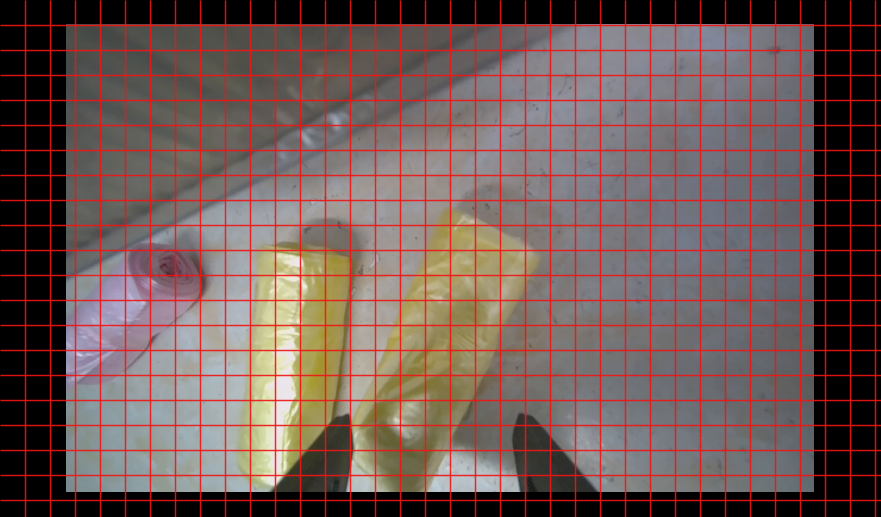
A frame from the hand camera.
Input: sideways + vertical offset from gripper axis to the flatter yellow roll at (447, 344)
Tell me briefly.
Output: Roughly 0.3 cm right and 2.6 cm up.
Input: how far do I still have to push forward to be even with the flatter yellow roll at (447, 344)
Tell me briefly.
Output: About 0.9 cm.
